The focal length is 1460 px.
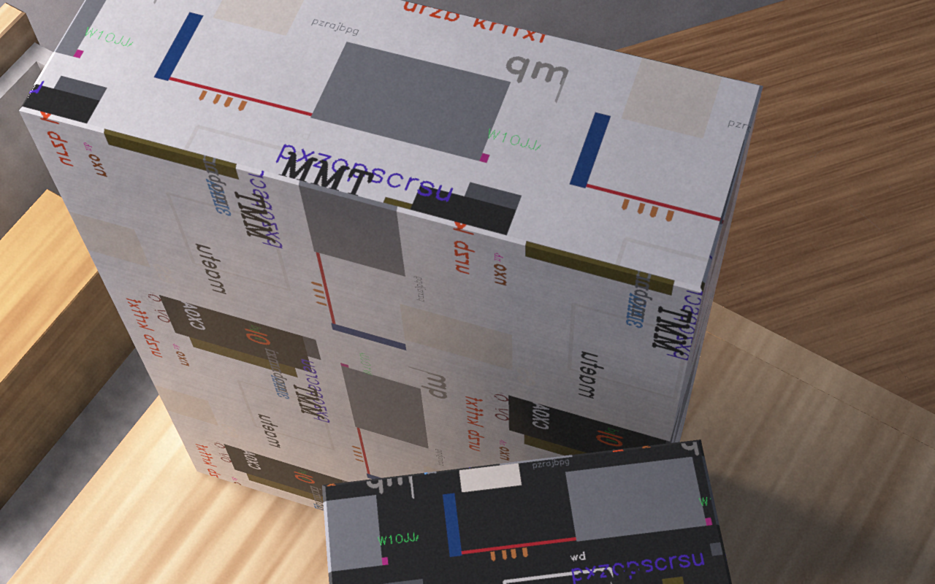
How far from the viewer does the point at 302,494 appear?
20.08 inches

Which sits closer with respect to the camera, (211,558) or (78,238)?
(211,558)

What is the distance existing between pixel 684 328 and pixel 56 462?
1.361 ft

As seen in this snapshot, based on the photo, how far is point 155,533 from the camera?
516 mm

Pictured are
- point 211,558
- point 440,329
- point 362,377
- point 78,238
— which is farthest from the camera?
point 78,238

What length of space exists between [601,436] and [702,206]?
9.1cm

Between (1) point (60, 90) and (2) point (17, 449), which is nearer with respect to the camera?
(1) point (60, 90)

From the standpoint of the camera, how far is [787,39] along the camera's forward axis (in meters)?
1.095

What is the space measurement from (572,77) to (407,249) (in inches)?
2.17

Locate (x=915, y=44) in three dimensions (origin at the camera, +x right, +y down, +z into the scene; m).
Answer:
(0.335, -0.186, 1.089)

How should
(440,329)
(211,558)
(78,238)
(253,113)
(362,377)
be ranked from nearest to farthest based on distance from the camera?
1. (253,113)
2. (440,329)
3. (362,377)
4. (211,558)
5. (78,238)

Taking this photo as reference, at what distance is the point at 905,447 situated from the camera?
0.523 m

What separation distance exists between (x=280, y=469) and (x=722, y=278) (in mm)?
557

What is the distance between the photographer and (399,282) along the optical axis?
0.351 meters

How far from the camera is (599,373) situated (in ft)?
1.171

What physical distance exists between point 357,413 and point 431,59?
0.421ft

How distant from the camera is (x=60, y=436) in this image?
66.4cm

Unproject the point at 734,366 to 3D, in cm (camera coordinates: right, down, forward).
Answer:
(9.9, 2.8, 54.2)

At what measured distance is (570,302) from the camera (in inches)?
13.05

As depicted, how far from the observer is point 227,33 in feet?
1.141

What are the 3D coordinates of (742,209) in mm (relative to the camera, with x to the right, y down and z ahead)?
(193, -58, 1021)

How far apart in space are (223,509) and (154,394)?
16.9 cm
